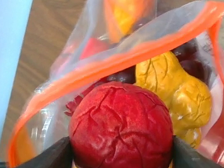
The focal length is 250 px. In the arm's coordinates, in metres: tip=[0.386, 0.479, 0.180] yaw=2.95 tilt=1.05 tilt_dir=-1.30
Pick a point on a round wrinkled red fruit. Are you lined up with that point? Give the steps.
Round wrinkled red fruit: at (120, 137)
Going straight down, the gripper lands at: (122, 142)
Error right in the picture ≈ 0.016 m
Error up in the picture ≈ 0.005 m
Picture right, in the arm's axes = (cos(yaw), sin(yaw)) = (cos(2.95), sin(2.95)) = (-0.982, 0.190)
Picture up, in the arm's axes = (-sin(yaw), cos(yaw)) = (-0.190, -0.982)
Move = error right × picture right + error up × picture up = 0.016 × (-0.982, 0.190) + 0.005 × (-0.190, -0.982) = (-0.017, -0.002) m
New position = tip + move = (0.386, 0.479) + (-0.017, -0.002) = (0.369, 0.477) m
Distance to move = √((-0.017)² + (-0.002)²) = 0.017 m
Lined up (within 0.02 m)? 0.017 < 0.02, so yes
